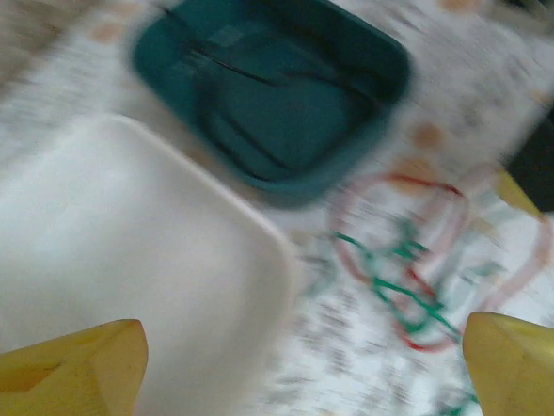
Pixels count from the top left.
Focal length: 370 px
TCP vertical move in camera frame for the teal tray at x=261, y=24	up
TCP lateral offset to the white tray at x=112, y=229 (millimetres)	left by 165
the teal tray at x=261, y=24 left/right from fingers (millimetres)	left by 41
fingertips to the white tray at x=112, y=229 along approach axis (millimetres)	208
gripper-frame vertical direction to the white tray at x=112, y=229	down
